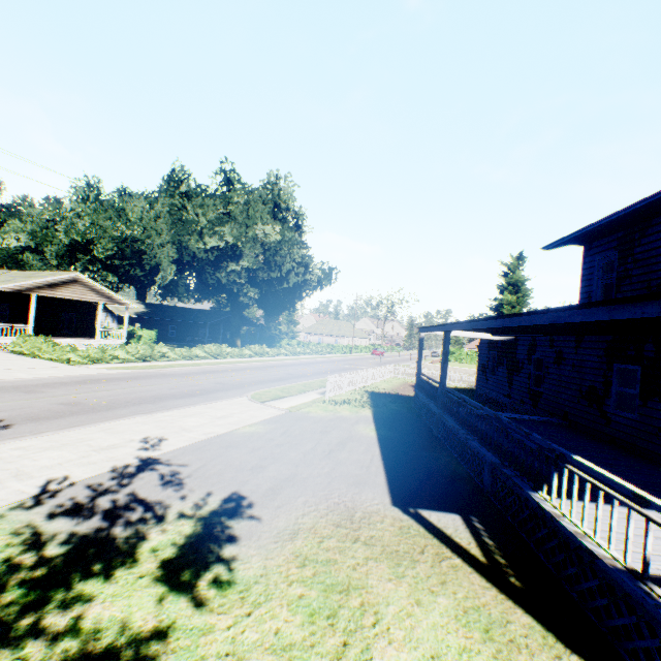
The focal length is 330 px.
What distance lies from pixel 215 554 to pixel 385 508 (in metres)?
3.52

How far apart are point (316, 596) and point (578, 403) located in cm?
1234

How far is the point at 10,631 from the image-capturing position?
3627 millimetres

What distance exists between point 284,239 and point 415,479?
32.3 meters

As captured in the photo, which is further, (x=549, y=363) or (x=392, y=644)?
(x=549, y=363)

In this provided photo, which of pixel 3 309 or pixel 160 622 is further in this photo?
pixel 3 309

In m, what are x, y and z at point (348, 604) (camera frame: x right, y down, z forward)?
(0.24, 3.67, 4.42)

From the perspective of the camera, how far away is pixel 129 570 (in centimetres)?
465

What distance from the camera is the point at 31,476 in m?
6.89

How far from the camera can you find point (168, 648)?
361 cm

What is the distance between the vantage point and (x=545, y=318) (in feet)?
20.1

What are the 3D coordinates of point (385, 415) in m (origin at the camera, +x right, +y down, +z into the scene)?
(2.61, 4.02, 15.61)

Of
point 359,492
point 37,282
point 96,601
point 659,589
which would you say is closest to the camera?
point 659,589

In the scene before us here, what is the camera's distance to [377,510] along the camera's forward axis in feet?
22.7

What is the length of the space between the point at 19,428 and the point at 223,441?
19.0ft

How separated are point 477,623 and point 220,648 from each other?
3.22 meters

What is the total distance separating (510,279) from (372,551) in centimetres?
4375

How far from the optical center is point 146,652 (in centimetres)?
354

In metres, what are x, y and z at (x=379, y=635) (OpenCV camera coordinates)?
(0.59, 3.69, 4.00)

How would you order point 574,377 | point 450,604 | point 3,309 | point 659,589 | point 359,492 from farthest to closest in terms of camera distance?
point 3,309 > point 574,377 > point 359,492 > point 450,604 > point 659,589

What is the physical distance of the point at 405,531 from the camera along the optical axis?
6.25 metres

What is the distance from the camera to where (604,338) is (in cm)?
1138

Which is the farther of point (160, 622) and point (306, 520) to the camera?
point (306, 520)
